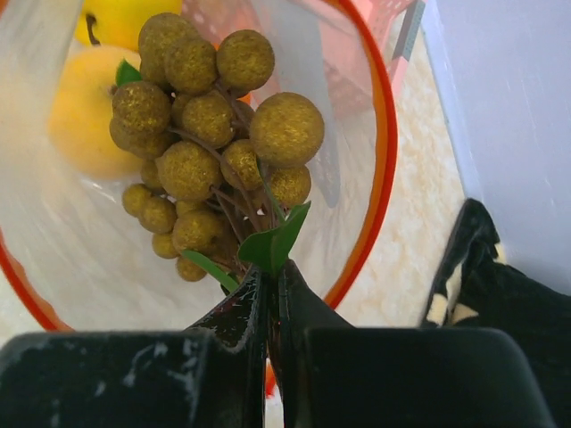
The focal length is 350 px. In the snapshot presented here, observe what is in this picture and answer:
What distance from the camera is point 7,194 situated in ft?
0.773

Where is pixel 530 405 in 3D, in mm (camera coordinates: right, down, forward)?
(21, 16, 30)

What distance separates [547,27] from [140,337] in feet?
1.788

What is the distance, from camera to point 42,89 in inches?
9.92

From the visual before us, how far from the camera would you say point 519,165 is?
1.534 ft

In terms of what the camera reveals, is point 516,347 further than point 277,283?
No

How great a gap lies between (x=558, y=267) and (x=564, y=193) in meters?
0.100

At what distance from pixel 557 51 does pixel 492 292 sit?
0.958 ft

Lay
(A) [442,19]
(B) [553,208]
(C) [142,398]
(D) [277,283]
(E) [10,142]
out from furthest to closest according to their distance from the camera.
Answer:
(A) [442,19]
(B) [553,208]
(E) [10,142]
(D) [277,283]
(C) [142,398]

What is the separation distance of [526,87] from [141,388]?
54.7 cm

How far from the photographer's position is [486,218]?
491 millimetres

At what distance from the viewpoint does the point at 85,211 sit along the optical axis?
258 millimetres

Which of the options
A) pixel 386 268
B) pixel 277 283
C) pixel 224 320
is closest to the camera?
pixel 224 320

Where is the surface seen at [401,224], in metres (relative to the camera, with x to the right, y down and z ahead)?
(0.141, 0.009, 0.426)

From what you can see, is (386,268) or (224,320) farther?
(386,268)

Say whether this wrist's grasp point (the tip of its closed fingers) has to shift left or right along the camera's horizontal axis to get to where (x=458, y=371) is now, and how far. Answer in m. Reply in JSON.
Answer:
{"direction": "right", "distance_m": 0.019}

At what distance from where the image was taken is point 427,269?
0.442m

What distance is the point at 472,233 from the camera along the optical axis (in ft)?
1.547

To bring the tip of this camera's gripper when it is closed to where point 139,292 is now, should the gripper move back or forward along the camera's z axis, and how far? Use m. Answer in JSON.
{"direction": "forward", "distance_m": 0.122}

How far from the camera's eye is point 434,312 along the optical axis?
0.417 meters

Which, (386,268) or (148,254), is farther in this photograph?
(386,268)

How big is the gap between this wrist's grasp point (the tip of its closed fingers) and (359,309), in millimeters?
258

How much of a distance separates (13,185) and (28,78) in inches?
3.07

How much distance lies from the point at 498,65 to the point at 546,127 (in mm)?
102

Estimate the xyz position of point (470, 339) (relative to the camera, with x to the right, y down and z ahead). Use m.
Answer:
(0.018, 0.012, 0.034)

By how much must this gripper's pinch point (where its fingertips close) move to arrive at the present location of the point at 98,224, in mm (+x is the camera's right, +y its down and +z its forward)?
(-137, -15, 113)

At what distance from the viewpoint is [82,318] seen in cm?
25.0
